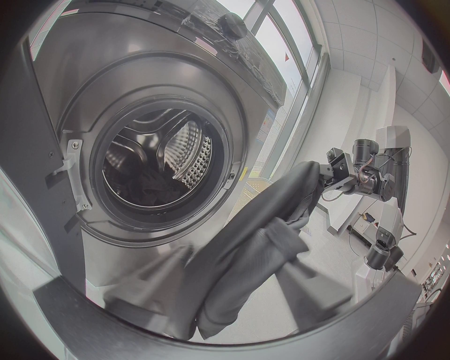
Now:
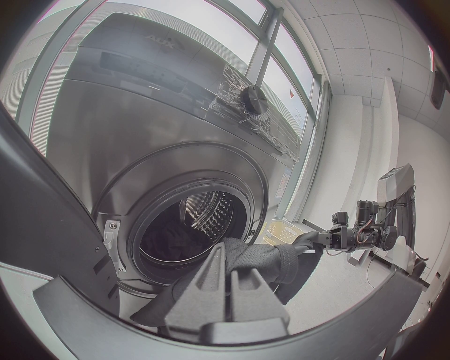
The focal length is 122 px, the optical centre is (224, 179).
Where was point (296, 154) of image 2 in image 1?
[281, 98]
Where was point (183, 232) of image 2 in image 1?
[159, 177]
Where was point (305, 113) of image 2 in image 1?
[299, 79]
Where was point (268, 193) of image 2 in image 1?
[248, 131]
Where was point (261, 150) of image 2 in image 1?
[241, 78]
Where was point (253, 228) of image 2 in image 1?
[232, 172]
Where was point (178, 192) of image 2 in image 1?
[145, 103]
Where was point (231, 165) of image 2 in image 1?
[205, 85]
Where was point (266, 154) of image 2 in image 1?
[246, 84]
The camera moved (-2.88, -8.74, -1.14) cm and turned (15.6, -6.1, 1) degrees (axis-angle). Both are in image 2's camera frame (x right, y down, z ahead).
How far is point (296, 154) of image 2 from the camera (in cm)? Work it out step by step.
In image 1: (281, 98)
Lens distortion: too large to triangulate
Depth ≈ 38.3 cm
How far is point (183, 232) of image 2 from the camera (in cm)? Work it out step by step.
In image 1: (159, 177)
Lens distortion: too large to triangulate
Depth ≈ 40.0 cm
